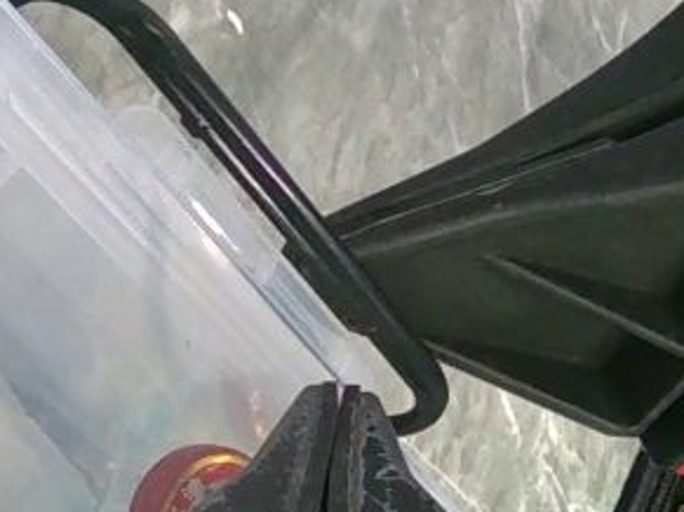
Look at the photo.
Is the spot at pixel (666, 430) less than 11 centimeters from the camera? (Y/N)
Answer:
N
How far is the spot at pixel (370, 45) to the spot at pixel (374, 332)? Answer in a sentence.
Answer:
The vector from the spot at pixel (370, 45) to the spot at pixel (374, 332) has a length of 19.2 centimeters.
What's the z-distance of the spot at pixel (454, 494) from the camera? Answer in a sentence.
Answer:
The spot at pixel (454, 494) appears at a camera distance of 37.7 centimeters.
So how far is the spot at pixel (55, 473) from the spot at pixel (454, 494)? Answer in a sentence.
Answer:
Measured in 3D, the distance from the spot at pixel (55, 473) to the spot at pixel (454, 494) is 16.6 centimeters.
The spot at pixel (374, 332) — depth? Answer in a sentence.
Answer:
From where the picture was taken, the spot at pixel (374, 332) is about 17.7 centimeters away.
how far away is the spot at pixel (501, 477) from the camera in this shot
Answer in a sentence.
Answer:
The photo places the spot at pixel (501, 477) at a depth of 39.6 centimeters.
